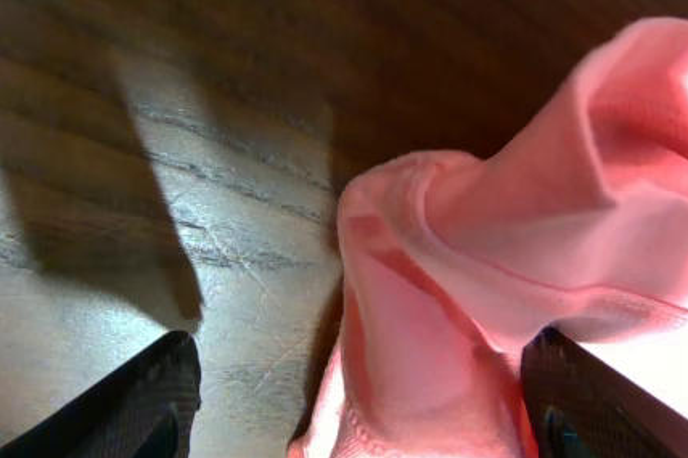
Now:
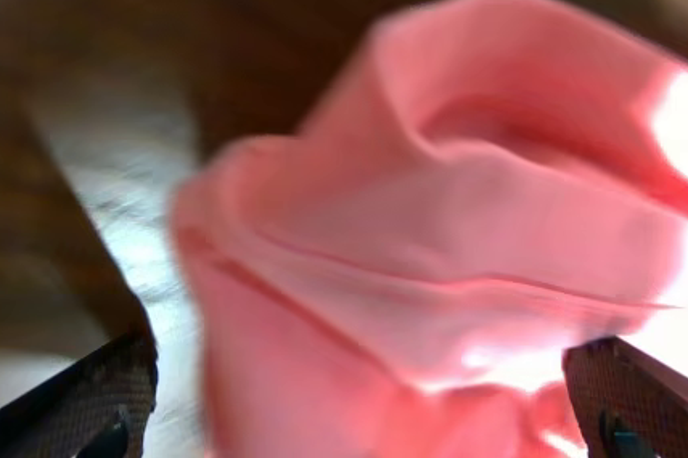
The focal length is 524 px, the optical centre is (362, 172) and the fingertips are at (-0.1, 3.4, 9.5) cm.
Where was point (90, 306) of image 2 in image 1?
[162, 262]
